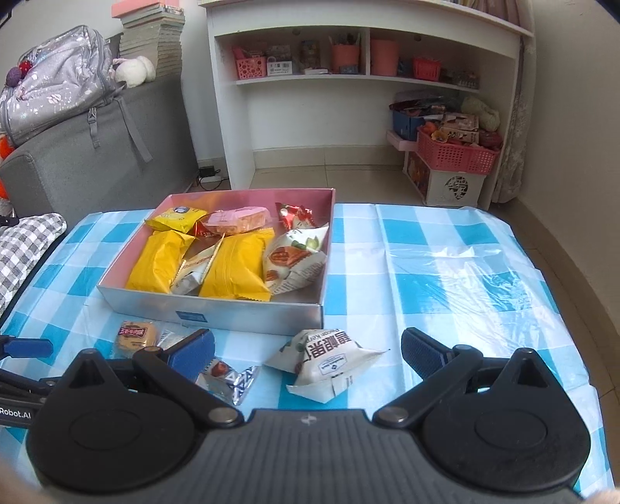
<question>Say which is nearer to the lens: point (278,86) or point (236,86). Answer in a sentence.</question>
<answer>When point (278,86) and point (236,86) are compared by distance to the camera, the closer is point (236,86).</answer>
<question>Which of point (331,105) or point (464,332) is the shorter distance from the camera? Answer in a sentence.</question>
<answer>Between point (331,105) and point (464,332), the one that comes first in depth is point (464,332).</answer>
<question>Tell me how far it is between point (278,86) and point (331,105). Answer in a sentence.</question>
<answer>The actual distance between point (278,86) and point (331,105) is close to 240 mm.</answer>
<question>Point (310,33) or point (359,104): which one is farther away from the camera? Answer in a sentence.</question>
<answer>Between point (310,33) and point (359,104), the more distant from the lens is point (359,104).</answer>
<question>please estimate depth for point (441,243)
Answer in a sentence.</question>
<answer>In camera coordinates, point (441,243) has a depth of 349 mm.</answer>
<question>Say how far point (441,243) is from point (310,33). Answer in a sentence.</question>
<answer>The distance separating point (441,243) and point (310,33) is roughly 1007 mm.</answer>
